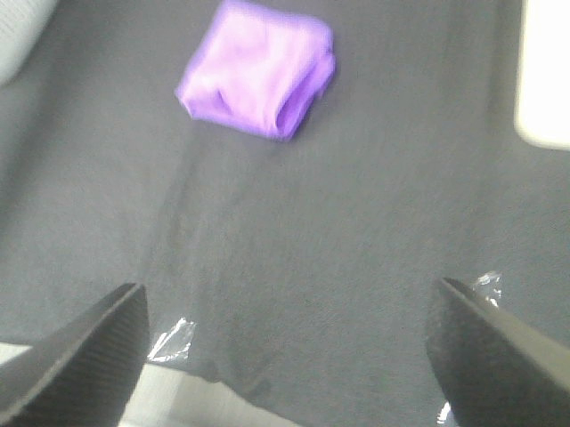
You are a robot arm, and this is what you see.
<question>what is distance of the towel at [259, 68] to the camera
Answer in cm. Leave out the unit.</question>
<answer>58</answer>
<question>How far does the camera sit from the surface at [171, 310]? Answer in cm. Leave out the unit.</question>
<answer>50</answer>
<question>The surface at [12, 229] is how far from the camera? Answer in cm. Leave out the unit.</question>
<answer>58</answer>
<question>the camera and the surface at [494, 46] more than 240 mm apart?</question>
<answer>Yes.</answer>
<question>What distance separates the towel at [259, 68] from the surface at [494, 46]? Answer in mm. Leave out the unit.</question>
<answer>301</answer>
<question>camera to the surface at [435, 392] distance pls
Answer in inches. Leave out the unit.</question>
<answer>16</answer>
